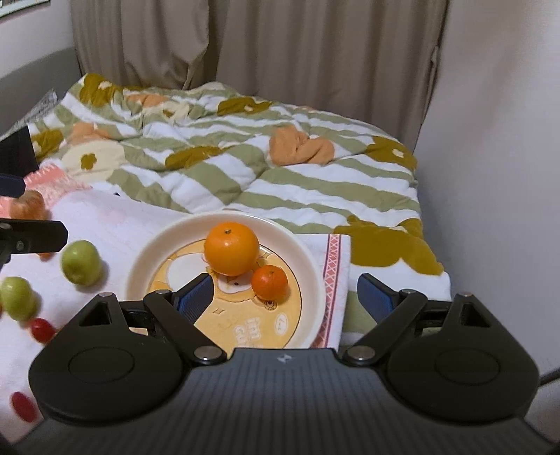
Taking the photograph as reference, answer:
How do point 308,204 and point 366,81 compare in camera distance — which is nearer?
point 308,204

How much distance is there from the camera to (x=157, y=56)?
1097 mm

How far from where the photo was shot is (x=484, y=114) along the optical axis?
57.1 centimetres

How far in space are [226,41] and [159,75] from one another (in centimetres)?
41.5

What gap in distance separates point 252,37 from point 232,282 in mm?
1275

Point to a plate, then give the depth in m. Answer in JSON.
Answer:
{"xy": [311, 266], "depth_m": 0.264}

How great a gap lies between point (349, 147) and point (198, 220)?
2.313 feet

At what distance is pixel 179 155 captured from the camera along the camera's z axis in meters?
0.739

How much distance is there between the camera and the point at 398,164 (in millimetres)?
857

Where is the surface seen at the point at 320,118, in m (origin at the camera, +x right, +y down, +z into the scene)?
(0.160, -0.423, 1.088)

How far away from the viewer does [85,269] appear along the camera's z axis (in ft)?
0.722

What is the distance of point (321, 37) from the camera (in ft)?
3.310

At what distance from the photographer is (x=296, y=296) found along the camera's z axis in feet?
0.861

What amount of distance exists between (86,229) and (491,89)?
1012mm

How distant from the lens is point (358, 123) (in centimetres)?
112.6

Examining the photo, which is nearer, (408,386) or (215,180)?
(408,386)

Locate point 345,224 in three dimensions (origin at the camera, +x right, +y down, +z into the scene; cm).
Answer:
(13.3, 1.9, 55.3)

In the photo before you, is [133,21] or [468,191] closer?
[468,191]

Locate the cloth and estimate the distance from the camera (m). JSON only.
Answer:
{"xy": [116, 224], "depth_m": 0.312}
